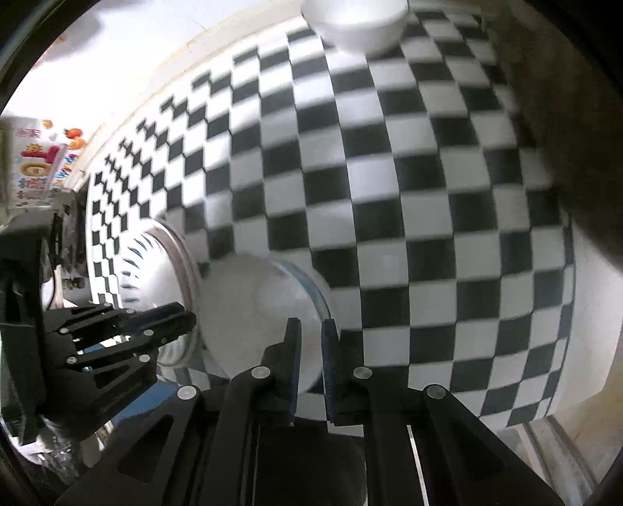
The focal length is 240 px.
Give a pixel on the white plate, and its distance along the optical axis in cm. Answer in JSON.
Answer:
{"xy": [256, 311], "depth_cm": 18.4}

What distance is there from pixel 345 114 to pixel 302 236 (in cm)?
13.4

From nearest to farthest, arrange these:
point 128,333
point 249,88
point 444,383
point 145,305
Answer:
1. point 128,333
2. point 444,383
3. point 249,88
4. point 145,305

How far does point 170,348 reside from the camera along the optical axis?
273mm

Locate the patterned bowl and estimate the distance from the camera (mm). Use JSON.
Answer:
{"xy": [155, 272], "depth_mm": 292}

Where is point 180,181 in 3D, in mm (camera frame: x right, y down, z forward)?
(-187, -119, 291)

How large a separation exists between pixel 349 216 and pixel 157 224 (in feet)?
0.770

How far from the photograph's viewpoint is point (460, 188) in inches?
6.90

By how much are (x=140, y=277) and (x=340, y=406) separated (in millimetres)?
361

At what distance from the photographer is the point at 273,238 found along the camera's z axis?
245 mm

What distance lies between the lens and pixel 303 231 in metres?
0.232

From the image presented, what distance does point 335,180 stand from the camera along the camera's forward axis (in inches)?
8.51

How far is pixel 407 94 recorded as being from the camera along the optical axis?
180 mm

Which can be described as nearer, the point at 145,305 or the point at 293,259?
the point at 293,259

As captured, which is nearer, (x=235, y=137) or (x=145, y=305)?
(x=235, y=137)

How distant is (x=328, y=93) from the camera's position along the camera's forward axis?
208 mm

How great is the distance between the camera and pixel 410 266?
0.654 ft

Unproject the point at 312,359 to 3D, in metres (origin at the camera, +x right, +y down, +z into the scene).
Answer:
(0.001, 0.072, 0.172)

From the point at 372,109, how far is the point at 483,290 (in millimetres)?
202
